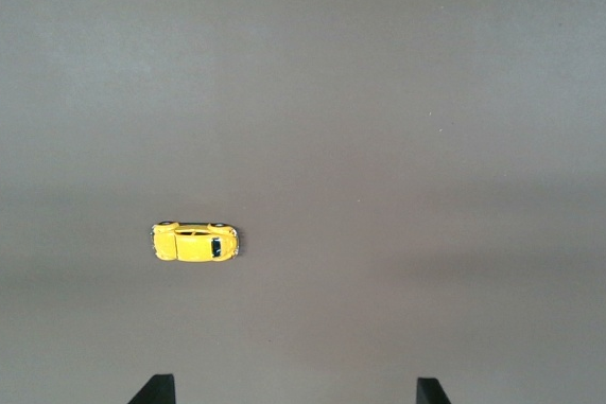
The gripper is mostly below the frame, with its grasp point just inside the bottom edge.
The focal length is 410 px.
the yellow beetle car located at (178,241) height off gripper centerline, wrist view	1.5 centimetres up
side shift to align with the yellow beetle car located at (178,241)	16.7 centimetres left
